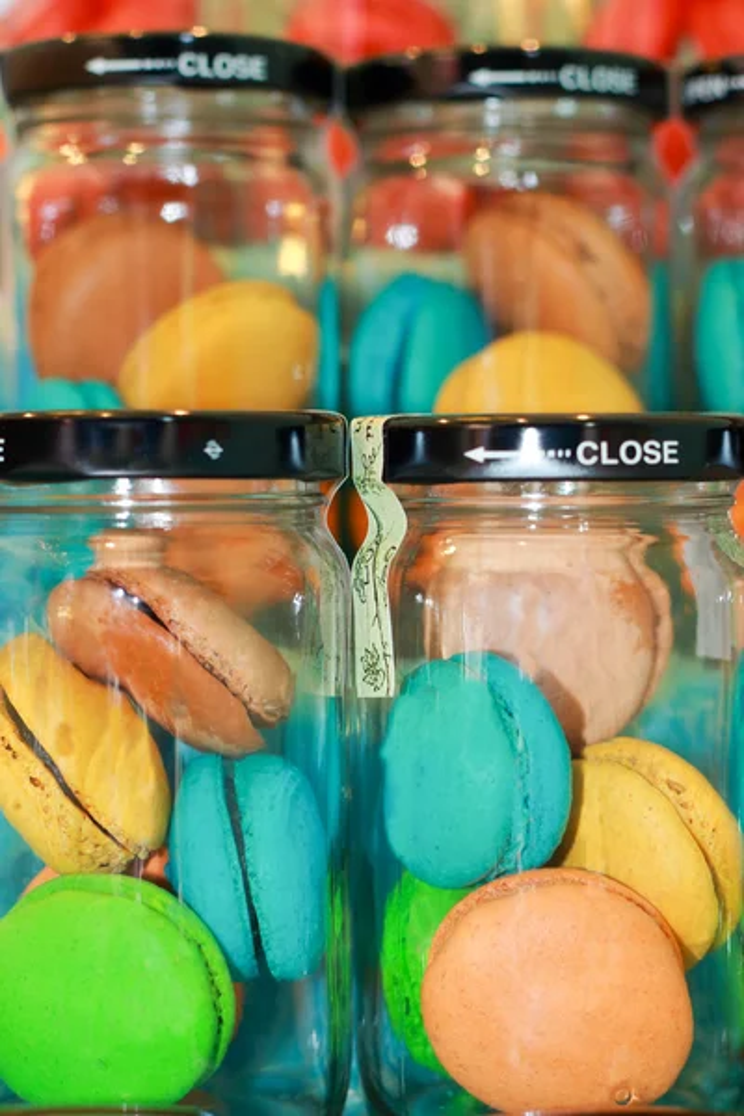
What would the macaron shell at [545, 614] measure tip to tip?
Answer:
Around 0.05 meters.
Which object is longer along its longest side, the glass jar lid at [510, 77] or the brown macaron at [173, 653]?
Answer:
The glass jar lid.
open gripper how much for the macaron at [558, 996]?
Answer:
Around 0.05 meters.
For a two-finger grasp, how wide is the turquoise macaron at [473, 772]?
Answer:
Around 0.04 meters.
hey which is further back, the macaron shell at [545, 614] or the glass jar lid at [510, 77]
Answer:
The glass jar lid.
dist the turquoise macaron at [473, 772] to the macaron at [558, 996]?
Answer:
Around 0.04 meters.
